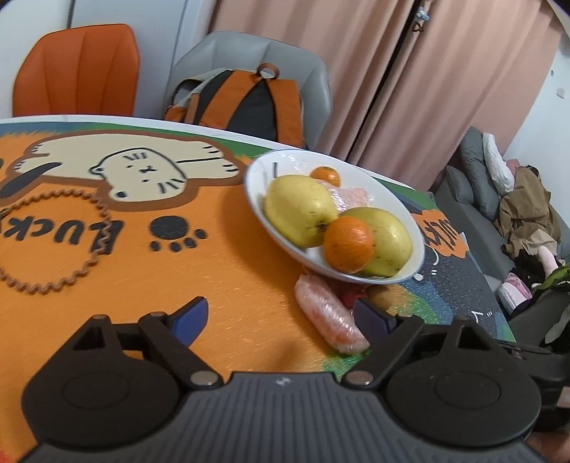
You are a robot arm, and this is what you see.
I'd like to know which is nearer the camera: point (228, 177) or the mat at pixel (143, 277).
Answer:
The mat at pixel (143, 277)
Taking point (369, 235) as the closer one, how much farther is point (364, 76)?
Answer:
1037 millimeters
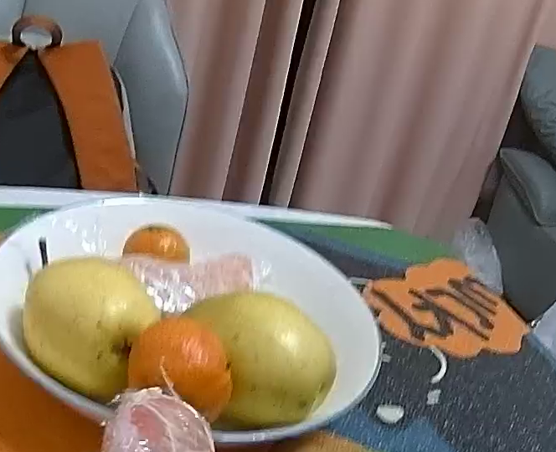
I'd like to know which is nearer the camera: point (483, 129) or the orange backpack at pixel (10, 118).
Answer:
The orange backpack at pixel (10, 118)
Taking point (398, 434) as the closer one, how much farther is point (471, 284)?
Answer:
199 millimeters
